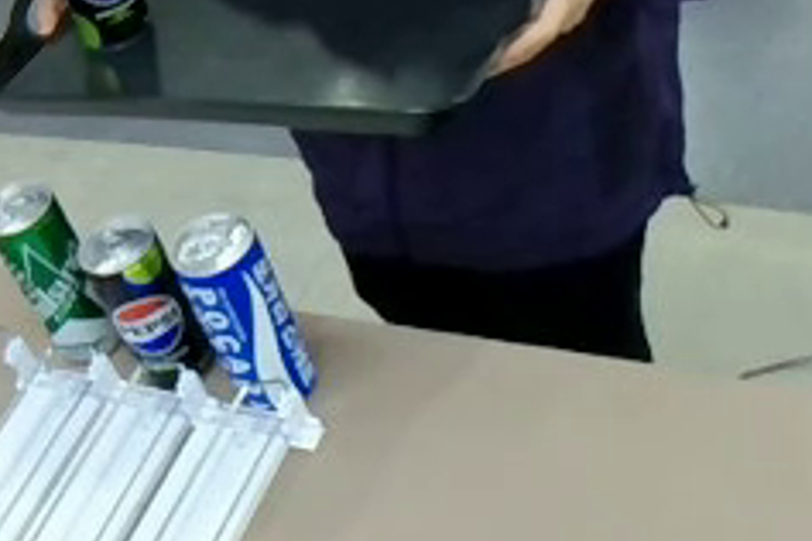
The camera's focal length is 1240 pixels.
Input: Set the gripper width for the blue can at [224, 272]: how wide is it? Roughly is fine. Answer in a sentence.
Output: It's about 51 mm across.
Input: Calculate the distance from the blue can at [224, 272] to the green can at [32, 237]. Roughly is fine. Tell me briefly.
Output: 160 mm or so.
